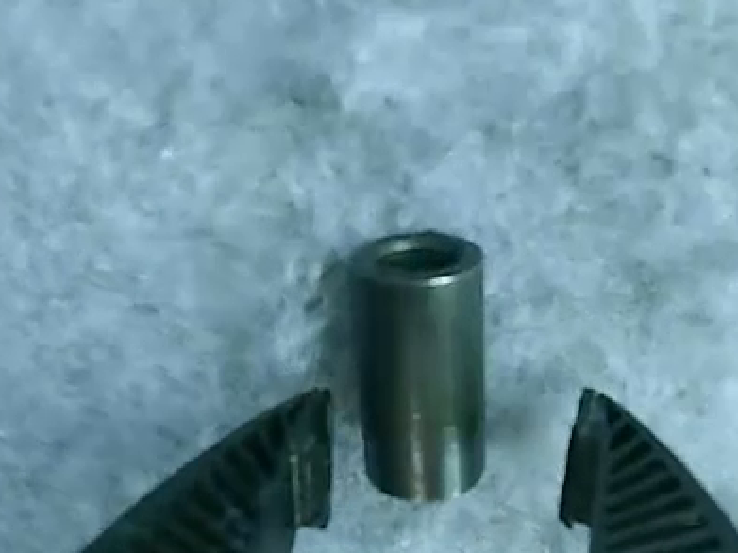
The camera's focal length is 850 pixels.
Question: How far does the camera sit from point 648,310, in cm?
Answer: About 12.2 centimeters.

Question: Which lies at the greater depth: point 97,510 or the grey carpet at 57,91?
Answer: Point 97,510.

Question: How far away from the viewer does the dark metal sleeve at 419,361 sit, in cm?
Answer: About 11.0 centimeters.

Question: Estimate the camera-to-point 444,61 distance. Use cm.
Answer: About 11.0 centimeters.

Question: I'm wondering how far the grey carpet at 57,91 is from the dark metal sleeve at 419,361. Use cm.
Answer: About 5.9 centimeters.

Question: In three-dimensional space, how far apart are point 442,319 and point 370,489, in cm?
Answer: About 4.3 centimeters.

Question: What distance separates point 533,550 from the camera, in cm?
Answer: About 13.9 centimeters.

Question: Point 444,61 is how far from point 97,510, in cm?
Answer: About 9.1 centimeters.

